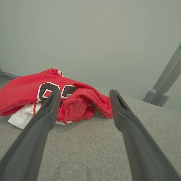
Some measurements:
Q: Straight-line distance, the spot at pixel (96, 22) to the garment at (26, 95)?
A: Roughly 45.9 cm.
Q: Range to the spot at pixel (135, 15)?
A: Roughly 48.9 cm.
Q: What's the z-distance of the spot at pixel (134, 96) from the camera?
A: Roughly 71.6 cm.
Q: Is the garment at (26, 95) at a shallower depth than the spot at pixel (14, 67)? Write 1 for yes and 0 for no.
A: 1
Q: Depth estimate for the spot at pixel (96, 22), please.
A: Roughly 53.1 cm.
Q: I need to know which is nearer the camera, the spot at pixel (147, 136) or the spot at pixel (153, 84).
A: The spot at pixel (147, 136).
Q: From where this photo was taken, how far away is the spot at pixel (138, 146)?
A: Roughly 6.4 cm.
